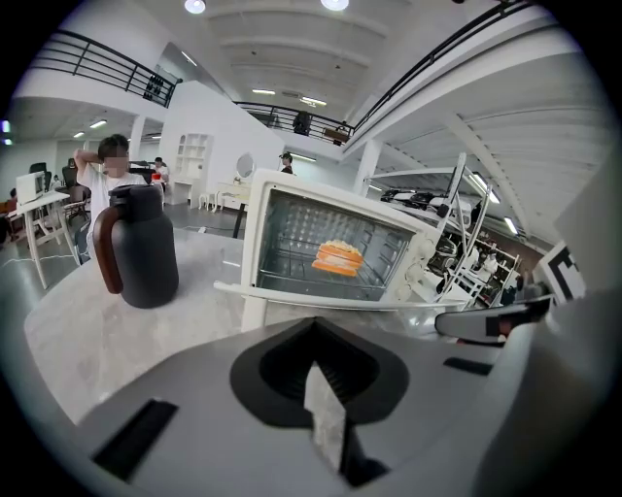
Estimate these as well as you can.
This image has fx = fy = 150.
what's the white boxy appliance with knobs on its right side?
a toaster oven
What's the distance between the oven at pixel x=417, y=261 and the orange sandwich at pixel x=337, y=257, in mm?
194 mm or so.
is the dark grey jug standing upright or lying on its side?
standing upright
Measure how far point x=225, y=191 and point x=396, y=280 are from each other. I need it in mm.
Roughly 3835 mm in a straight line.
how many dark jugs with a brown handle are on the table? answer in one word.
one
